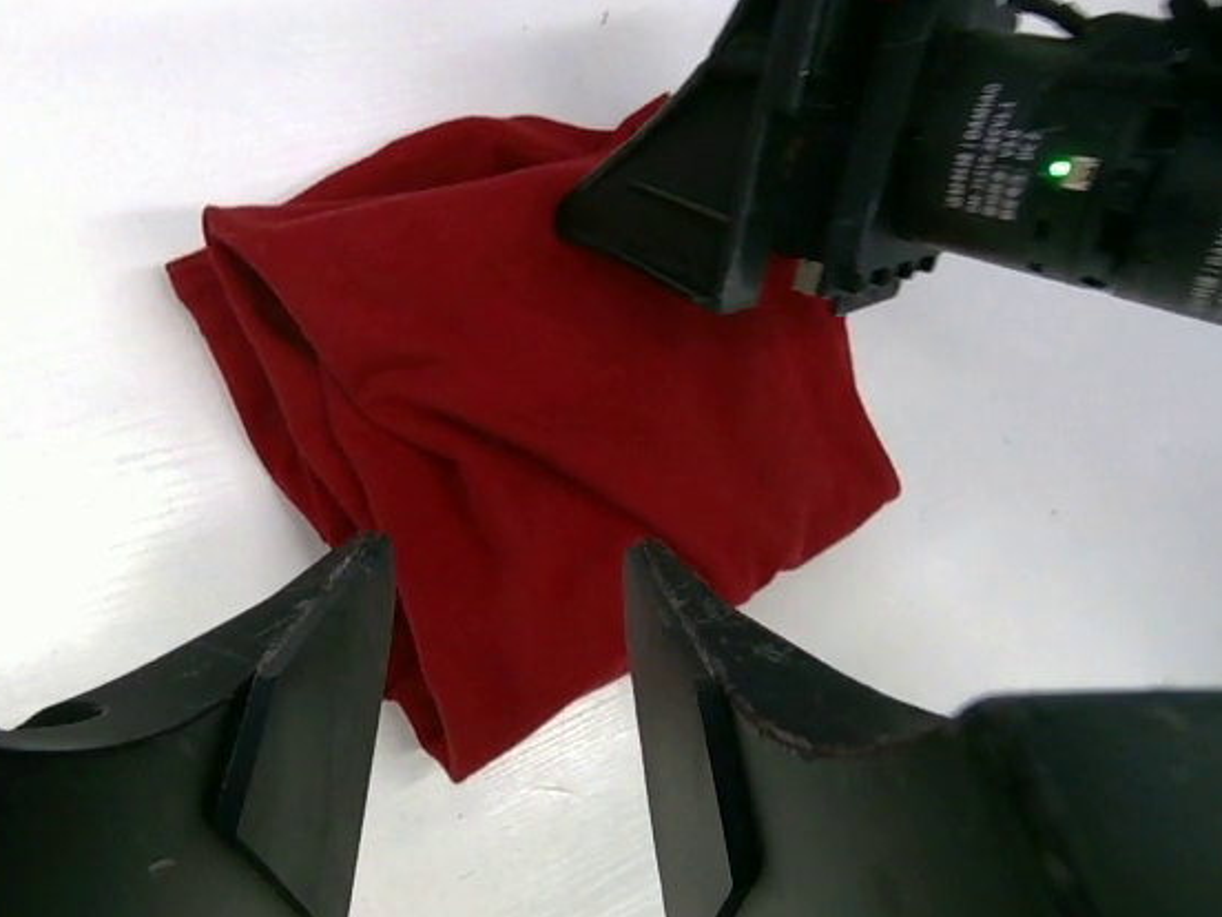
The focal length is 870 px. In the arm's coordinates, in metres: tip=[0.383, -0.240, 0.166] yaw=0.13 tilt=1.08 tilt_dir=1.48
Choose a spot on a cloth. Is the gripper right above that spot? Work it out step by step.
Cloth: at (461, 386)
Going straight down, the gripper lands at: (359, 564)
Gap right in the picture ≈ 0.019 m
Gap up in the picture ≈ 0.050 m
Picture right, in the arm's axes = (cos(yaw), sin(yaw)) = (cos(0.13), sin(0.13)) = (0.992, 0.130)
Picture up, in the arm's axes = (-sin(yaw), cos(yaw)) = (-0.130, 0.992)
Move = gap right × picture right + gap up × picture up = 0.019 × (0.992, 0.130) + 0.050 × (-0.130, 0.992) = (0.012, 0.052) m
Target = tip + move = (0.383, -0.240) + (0.012, 0.052) = (0.395, -0.188) m
Distance to move = √(0.012² + 0.052²) = 0.053 m
Lined up (within 0.02 m)? 0.053 ≥ 0.02, so no
